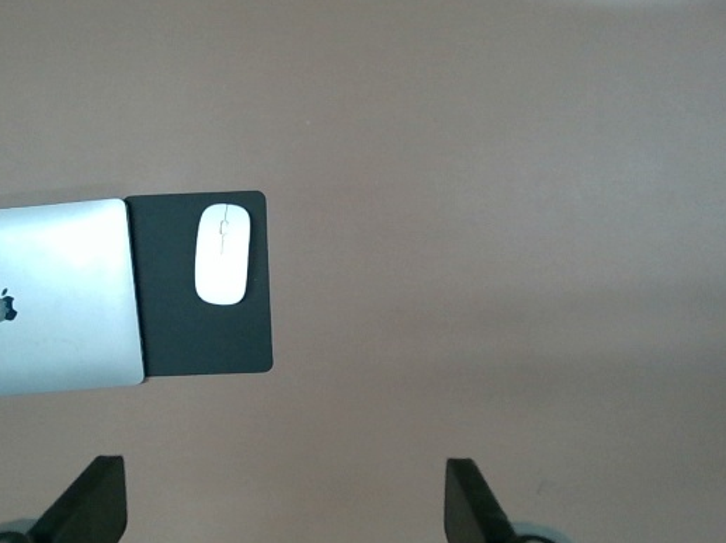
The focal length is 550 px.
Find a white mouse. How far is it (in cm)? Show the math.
Pixel: (222, 254)
Edges: (219, 305), (225, 204)
Span in the image = √((225 - 219)² + (305 - 204)²) = 101 px
True span ≈ 11.4 cm
Depth = focal length · true span / span in the image = 550 · 11.4 / 101 = 62.1 cm
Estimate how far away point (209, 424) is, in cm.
63.3
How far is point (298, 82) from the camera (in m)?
0.612
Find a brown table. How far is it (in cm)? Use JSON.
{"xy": [539, 149], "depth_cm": 62.2}
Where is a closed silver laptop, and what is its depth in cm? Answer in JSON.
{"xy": [3, 300], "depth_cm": 61.2}
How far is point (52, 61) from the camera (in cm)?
60.5
